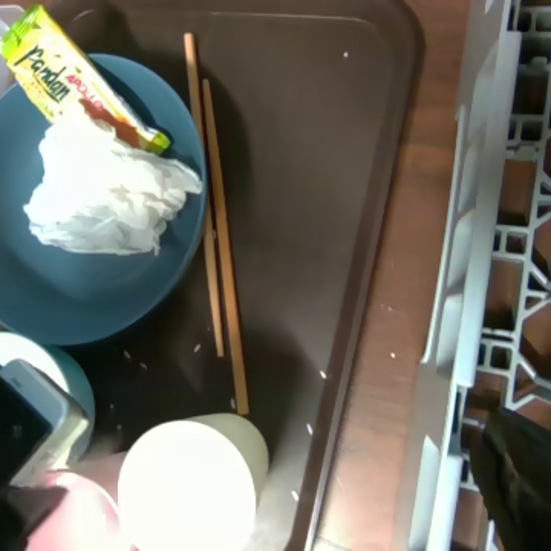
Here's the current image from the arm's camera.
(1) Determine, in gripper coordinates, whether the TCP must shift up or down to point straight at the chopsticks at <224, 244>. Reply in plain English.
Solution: In the gripper's own frame, the vertical direction toward the chopsticks at <224, 244> is down.
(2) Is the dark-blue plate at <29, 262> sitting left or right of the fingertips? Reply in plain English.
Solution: To grasp the dark-blue plate at <29, 262>, the jaws have to slide left.
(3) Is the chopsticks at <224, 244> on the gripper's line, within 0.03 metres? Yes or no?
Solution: no
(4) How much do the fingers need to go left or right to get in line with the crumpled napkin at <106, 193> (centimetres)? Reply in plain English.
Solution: In the left-right direction, the crumpled napkin at <106, 193> is displaced from the claw by 9 centimetres left.
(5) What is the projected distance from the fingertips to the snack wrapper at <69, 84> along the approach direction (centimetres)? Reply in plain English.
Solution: The fingertips would draw even with the snack wrapper at <69, 84> after a forward move of 29 centimetres.
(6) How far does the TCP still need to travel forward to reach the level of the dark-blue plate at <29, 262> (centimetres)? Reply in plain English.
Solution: Moving straight along its axis, the tool tip reaches the level of the dark-blue plate at <29, 262> after 28 centimetres.
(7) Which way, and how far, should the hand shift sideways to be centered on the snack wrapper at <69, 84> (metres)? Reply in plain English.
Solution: Centering the tool tip on the snack wrapper at <69, 84> calls for a sideways translation of 0.11 metres left.
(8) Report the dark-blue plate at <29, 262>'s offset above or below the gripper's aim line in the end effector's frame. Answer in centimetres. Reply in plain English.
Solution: The up/down move of the end effector in its own frame that lines it up with the dark-blue plate at <29, 262> is 8 centimetres down.
